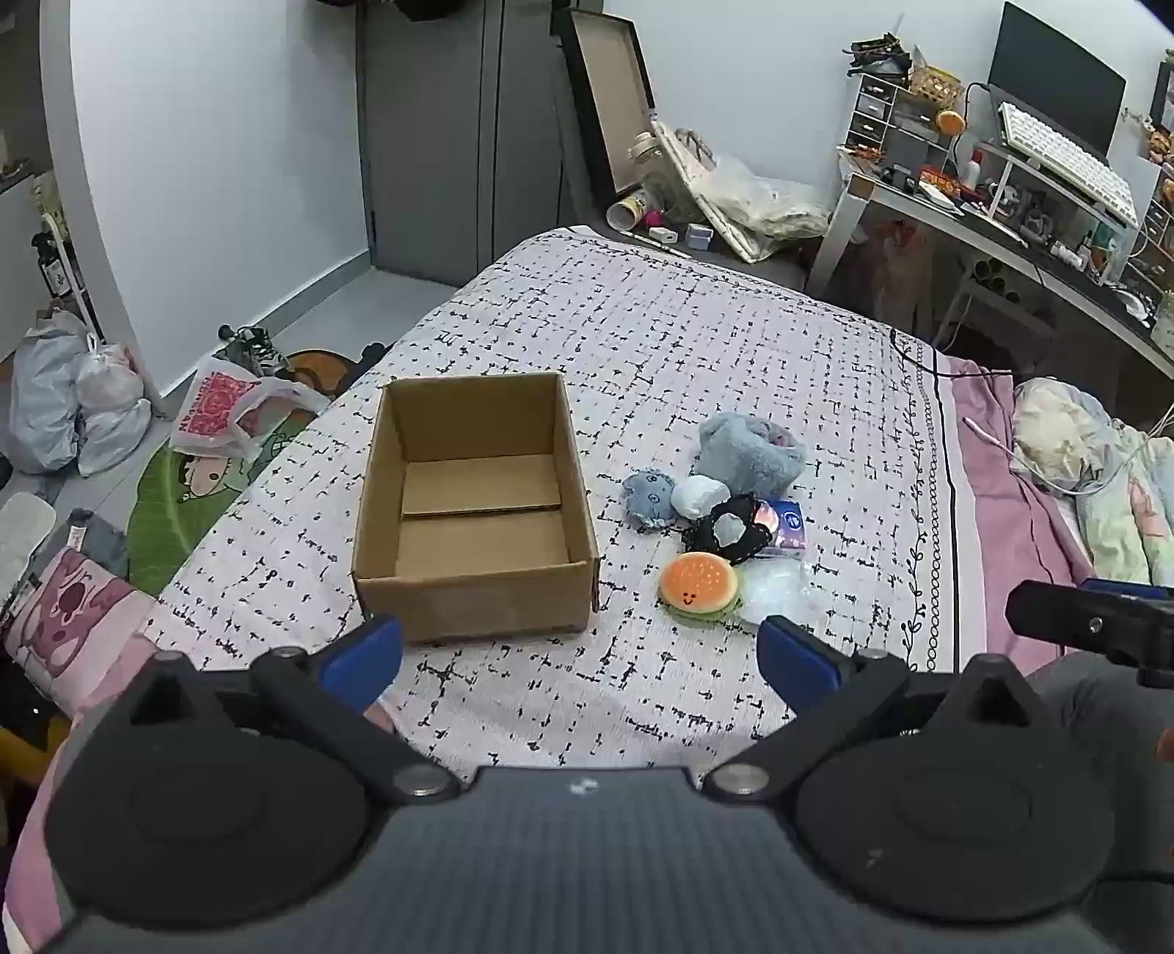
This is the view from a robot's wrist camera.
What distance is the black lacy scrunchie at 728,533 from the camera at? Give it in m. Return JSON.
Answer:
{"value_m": 0.408}
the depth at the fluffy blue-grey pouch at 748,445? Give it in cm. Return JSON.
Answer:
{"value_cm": 44.0}
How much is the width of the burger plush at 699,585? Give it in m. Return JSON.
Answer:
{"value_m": 0.060}
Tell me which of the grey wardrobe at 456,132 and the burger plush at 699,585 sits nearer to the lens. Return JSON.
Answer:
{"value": "burger plush"}
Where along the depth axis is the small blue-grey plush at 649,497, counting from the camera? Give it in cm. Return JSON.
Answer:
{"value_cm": 46.2}
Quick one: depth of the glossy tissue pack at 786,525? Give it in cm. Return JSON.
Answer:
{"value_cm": 43.1}
